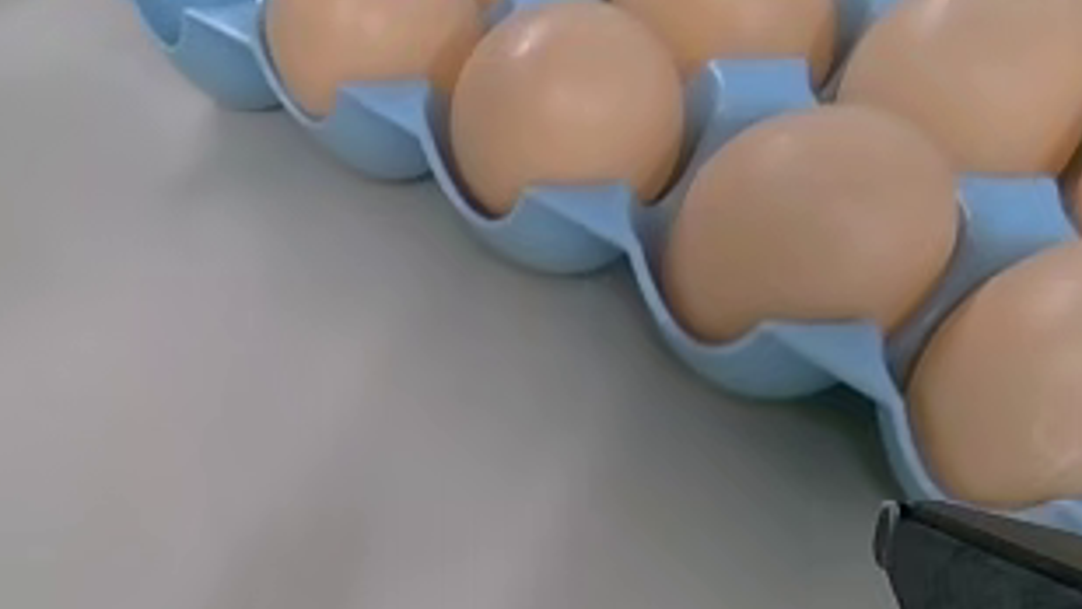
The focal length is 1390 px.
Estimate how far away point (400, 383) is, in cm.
24.8
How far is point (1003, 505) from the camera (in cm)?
18.9
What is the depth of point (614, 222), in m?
0.220
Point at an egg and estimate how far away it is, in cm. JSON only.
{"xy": [569, 92], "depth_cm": 22.8}
